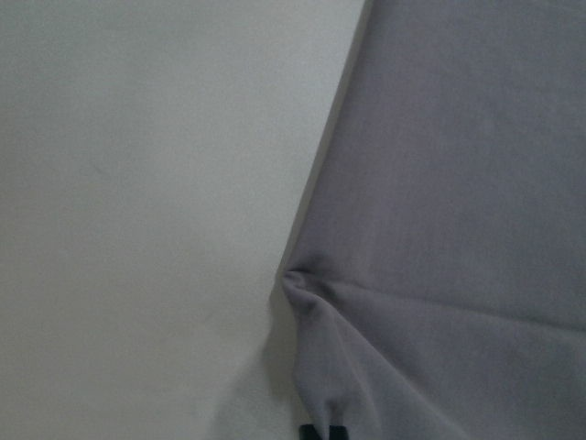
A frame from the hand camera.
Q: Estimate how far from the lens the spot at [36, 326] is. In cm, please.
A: Maybe 17.7 cm.
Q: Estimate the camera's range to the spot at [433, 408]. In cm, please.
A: Close to 17.3 cm.
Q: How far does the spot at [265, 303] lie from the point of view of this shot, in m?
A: It's about 0.193 m away.
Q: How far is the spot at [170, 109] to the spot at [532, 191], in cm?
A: Around 17.7 cm, point to point.
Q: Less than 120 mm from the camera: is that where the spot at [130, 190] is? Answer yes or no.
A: no
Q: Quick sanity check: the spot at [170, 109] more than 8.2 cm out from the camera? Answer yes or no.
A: yes
